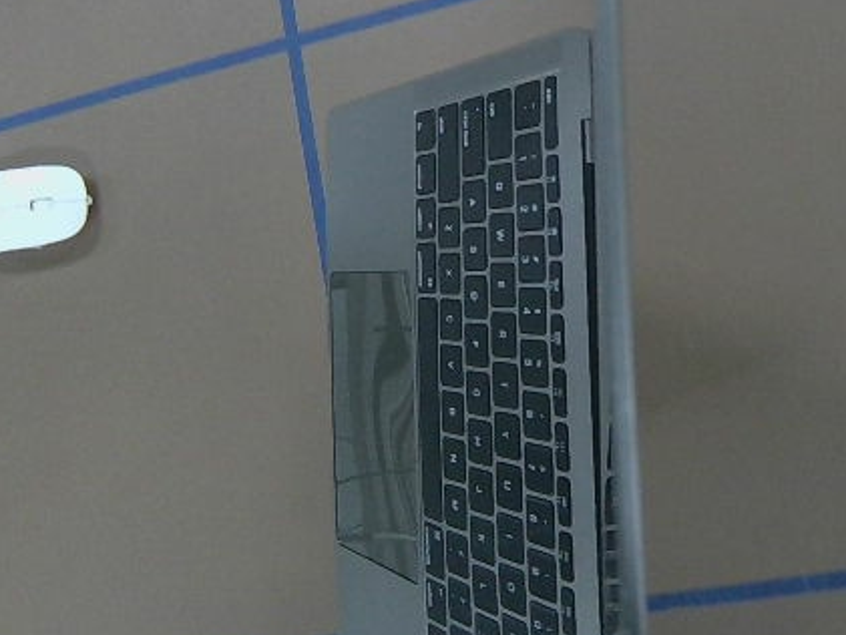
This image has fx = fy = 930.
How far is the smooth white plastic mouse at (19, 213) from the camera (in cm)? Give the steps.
True size: about 5.4 cm
Endpoints: (13, 169), (25, 248)
Size in pixels = sqrt((25 - 13)^2 + (248 - 169)^2) = 80 px
Distance from the camera = focal length * true size / size in pixels = 930 * 5.4 / 80 = 62.8 cm
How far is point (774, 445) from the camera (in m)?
0.503
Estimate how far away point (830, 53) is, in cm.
51.9
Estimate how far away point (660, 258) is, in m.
0.528
